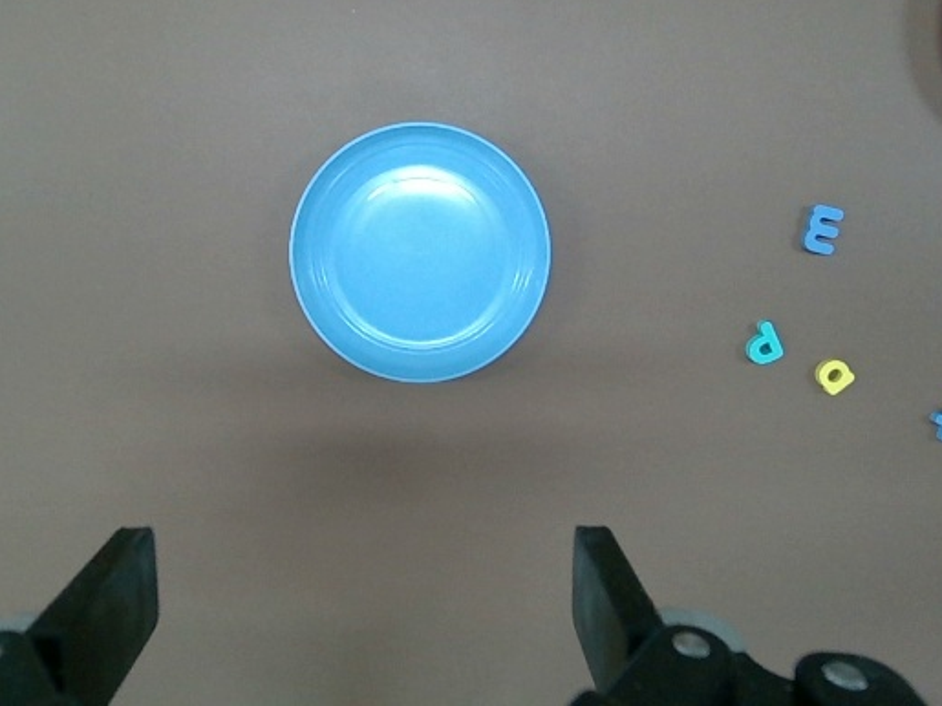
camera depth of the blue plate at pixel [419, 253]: 55.4 cm
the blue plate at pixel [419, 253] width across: 19.7 cm
